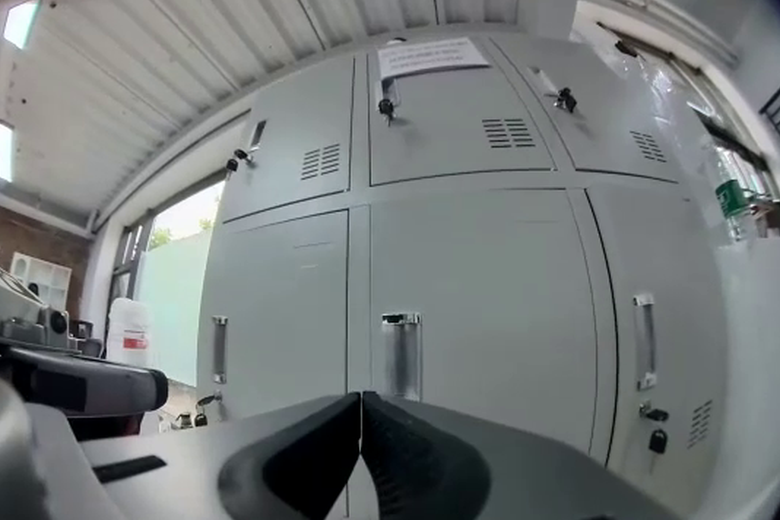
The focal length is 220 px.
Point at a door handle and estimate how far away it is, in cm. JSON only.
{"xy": [398, 354], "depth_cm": 23.4}
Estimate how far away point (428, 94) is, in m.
0.302
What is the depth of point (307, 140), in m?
0.352
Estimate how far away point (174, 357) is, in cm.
136.7
